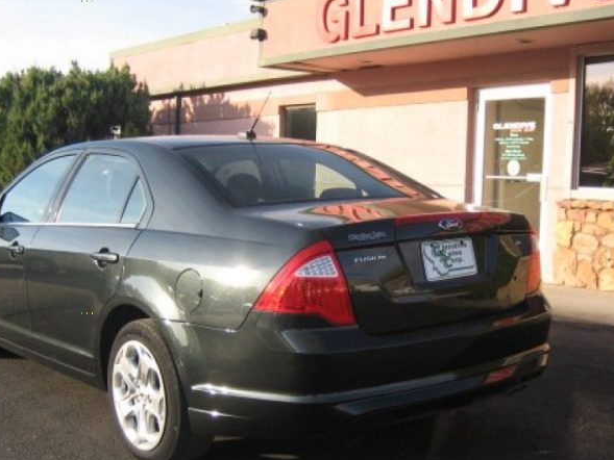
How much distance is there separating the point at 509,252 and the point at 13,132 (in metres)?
13.6

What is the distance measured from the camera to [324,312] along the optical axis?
319 centimetres

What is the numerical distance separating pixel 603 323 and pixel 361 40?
487 centimetres

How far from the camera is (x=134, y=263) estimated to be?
3815 mm

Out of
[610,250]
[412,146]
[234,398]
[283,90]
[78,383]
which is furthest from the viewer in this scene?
[283,90]

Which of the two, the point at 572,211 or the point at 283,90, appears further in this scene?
the point at 283,90

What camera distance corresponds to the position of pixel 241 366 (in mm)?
3270

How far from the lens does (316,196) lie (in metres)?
4.07

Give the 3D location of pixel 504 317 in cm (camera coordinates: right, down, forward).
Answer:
(91, 41, 370)

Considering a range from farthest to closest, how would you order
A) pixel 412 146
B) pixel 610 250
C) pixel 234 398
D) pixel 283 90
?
pixel 283 90, pixel 412 146, pixel 610 250, pixel 234 398

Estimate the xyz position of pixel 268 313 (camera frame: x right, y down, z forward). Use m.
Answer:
(-0.16, 0.34, 3.21)

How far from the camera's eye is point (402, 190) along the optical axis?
171 inches

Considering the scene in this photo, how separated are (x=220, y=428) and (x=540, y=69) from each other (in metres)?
7.60

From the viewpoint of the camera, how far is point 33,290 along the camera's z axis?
4670 millimetres

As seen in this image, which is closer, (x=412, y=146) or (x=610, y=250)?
(x=610, y=250)

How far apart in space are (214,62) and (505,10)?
296 inches

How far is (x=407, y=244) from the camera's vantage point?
3401 mm

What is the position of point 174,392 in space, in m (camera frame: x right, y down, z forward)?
(-0.59, 0.73, 3.50)

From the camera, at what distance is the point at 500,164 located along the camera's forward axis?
1039cm

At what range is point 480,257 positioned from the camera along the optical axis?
3647 millimetres

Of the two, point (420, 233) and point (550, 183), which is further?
point (550, 183)

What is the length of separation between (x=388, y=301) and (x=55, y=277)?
2085 millimetres

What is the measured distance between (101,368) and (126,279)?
58 cm
